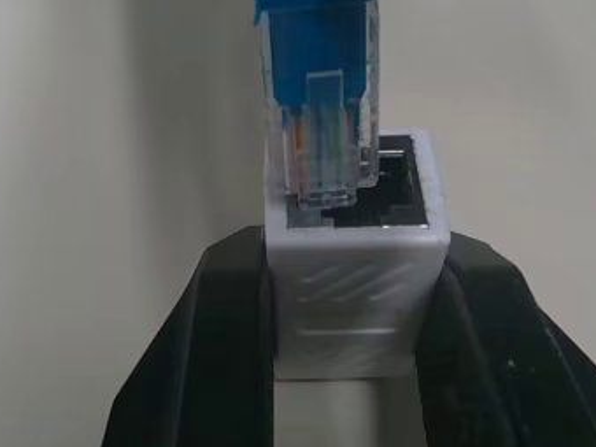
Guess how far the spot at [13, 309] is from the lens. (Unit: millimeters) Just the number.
105
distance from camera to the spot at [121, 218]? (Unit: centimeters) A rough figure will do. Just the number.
11
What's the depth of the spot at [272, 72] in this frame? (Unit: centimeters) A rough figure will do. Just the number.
7
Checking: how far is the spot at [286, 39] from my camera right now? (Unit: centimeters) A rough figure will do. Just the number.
7
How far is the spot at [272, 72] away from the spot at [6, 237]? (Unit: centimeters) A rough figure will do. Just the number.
6
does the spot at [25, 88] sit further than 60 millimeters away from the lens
Yep.
